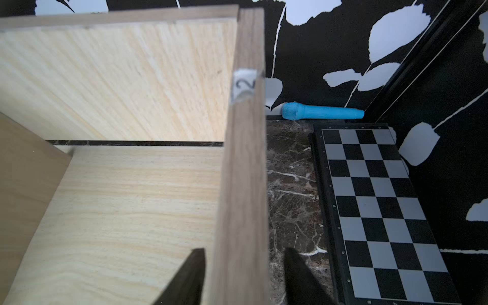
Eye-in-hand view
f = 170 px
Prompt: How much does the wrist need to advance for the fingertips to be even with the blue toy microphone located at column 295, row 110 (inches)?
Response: Measured along the approach axis, the fingertips are short of the blue toy microphone located at column 295, row 110 by 16.2 in.

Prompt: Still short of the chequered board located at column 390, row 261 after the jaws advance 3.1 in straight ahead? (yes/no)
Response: yes

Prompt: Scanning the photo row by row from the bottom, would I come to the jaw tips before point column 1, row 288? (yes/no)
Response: No.

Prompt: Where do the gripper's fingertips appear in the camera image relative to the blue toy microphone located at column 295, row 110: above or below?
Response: In the camera image, the gripper's fingertips are below the blue toy microphone located at column 295, row 110.

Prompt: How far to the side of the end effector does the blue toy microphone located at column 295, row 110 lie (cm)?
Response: The arm's lateral step to align the jaws with the blue toy microphone located at column 295, row 110 is 14.5 cm to the right.

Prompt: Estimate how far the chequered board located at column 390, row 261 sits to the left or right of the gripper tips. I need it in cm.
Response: The lateral offset of the chequered board located at column 390, row 261 from the gripper fingertips is 26.0 cm to the right.

